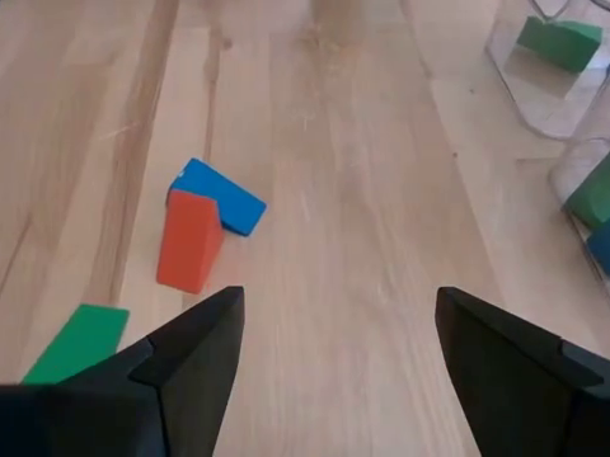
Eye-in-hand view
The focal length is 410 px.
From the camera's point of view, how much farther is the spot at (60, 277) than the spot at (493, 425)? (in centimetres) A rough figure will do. approx. 17 cm
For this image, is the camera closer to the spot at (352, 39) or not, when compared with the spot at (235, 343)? no
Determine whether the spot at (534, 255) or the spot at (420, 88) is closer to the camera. the spot at (534, 255)
